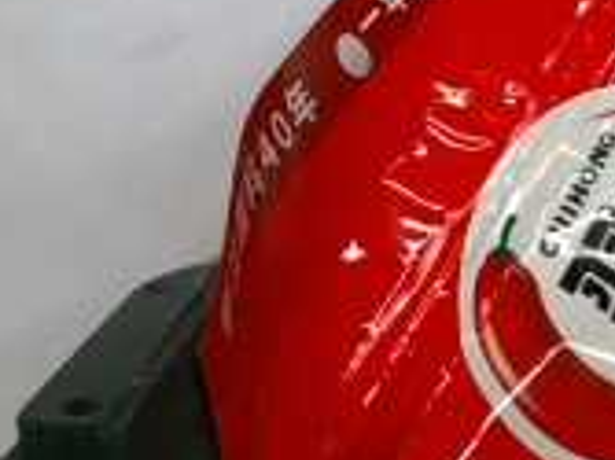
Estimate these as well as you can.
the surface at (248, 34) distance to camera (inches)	7
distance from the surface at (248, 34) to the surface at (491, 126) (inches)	2
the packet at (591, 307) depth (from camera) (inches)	5
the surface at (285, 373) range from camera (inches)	5
